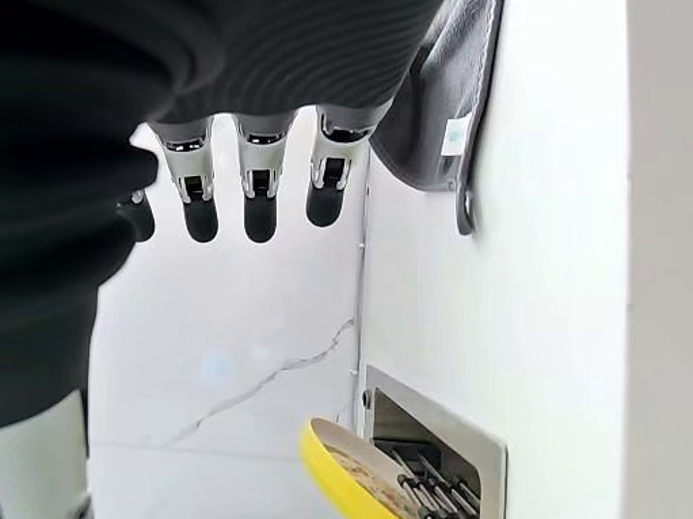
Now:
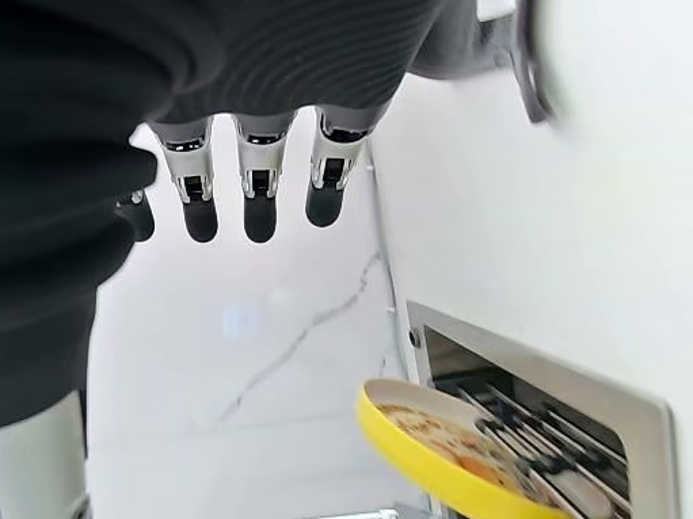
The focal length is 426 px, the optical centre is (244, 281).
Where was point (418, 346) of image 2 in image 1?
[368, 406]
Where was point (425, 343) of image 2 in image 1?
[373, 404]
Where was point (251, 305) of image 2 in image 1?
[230, 339]
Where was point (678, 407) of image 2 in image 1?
[510, 447]
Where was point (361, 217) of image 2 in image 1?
[343, 283]
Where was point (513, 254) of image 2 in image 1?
[441, 330]
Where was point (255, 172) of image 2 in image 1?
on the gripper
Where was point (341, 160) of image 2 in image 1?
on the gripper
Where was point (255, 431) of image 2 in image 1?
[206, 458]
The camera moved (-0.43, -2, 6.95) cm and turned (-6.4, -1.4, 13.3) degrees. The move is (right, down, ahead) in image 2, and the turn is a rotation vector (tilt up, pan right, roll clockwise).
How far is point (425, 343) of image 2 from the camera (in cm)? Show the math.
Same point in image 1: (373, 404)
Lens distortion: small
Without the rotation = (373, 404) rotated by (6.4, 1.4, -13.3) degrees = (401, 322)
Disparity in x = 401 - 425 = -24 px
Pixels from centre = 401 - 244 = 157 px
Depth = (focal length · move right - pixels from centre · move ahead) / disparity = (426 · (-0.43) - 157 · 6.95) / (-24) = (-183.18 - 1091.15) / (-24) = -1274.33 / (-24) = 53.1 cm
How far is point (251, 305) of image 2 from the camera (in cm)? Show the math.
Same point in image 1: (230, 339)
Lens distortion: small
Without the rotation = (230, 339) rotated by (6.4, 1.4, -13.3) degrees = (249, 292)
Disparity in y = 292 - 305 = -13 px
Pixels from centre = 292 - 281 = 11 px
Depth = (focal length · move down - pixels from centre · move ahead) / disparity = (426 · (-2) - 11 · 6.95) / (-13) = (-852 - 76.45) / (-13) = -928.45 / (-13) = 71.4 cm
